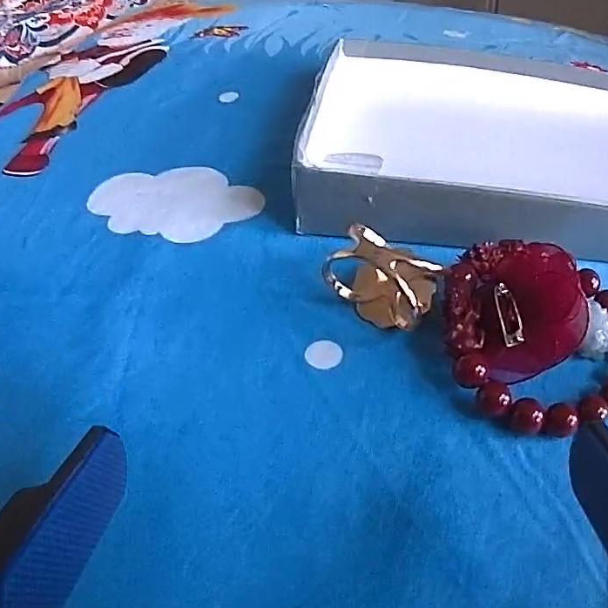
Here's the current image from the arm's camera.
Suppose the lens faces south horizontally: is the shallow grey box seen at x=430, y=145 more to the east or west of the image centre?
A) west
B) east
A
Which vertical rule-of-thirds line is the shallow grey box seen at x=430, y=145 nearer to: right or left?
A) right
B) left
A
